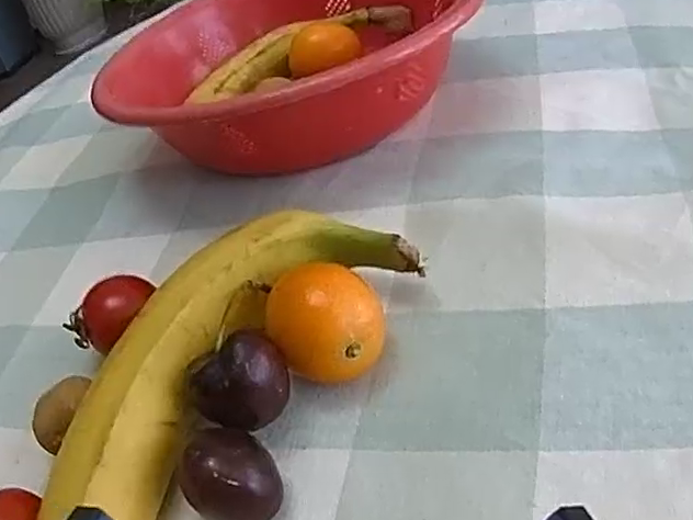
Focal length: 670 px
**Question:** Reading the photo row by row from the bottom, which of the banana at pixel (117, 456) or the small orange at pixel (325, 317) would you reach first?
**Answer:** the banana

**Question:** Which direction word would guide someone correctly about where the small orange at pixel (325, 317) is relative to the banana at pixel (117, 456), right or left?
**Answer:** right

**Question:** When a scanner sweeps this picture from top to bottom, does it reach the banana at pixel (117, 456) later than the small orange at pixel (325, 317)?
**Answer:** yes

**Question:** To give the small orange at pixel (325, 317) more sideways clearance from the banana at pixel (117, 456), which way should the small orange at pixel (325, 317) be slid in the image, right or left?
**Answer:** right

